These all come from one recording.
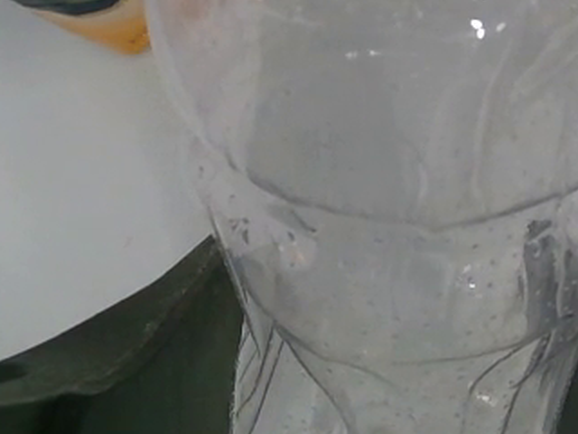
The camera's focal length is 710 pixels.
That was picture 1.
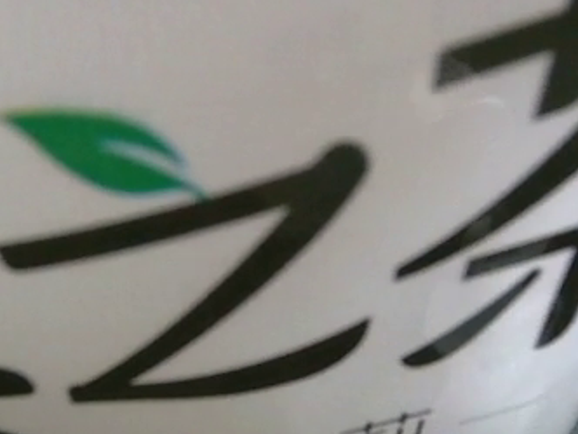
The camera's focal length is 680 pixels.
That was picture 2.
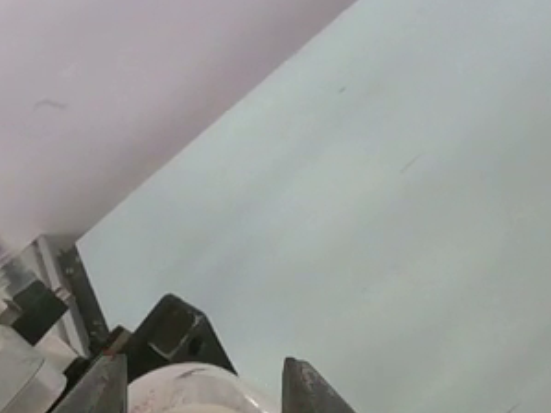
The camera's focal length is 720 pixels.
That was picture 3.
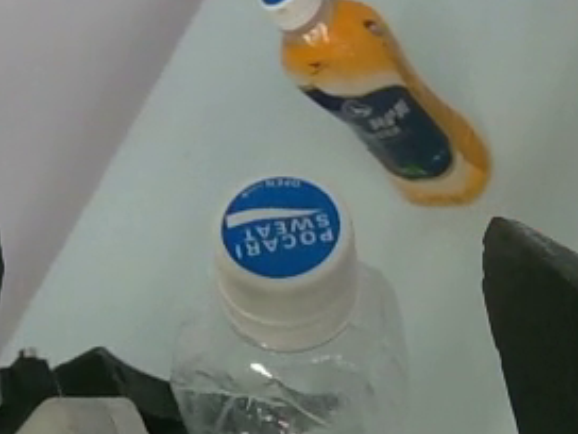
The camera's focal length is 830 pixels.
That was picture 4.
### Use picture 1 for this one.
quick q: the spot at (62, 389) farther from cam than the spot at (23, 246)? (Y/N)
N

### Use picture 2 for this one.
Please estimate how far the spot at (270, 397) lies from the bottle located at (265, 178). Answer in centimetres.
2.2 cm

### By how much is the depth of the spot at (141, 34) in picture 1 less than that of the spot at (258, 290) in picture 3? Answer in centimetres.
27.2 cm

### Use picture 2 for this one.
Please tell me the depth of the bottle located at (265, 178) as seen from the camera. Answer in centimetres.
5.0 cm

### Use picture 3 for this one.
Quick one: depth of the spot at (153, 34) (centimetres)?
80.0 cm

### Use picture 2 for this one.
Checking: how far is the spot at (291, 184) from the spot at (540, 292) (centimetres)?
2.7 cm

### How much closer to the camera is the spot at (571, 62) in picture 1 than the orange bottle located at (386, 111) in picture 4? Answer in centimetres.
19.9 cm

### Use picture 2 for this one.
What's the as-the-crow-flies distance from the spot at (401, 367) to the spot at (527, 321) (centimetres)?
1.2 cm

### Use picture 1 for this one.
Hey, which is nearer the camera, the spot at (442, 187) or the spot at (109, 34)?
The spot at (442, 187)

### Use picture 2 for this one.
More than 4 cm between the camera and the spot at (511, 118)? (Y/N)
Y

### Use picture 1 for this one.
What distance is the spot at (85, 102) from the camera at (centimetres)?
39.6 cm

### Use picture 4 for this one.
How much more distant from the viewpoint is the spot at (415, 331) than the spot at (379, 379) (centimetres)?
35.8 cm

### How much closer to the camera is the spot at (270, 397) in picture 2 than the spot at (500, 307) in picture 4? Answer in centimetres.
8.4 cm

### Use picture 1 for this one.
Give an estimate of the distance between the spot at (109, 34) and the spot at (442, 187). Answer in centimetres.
17.5 cm

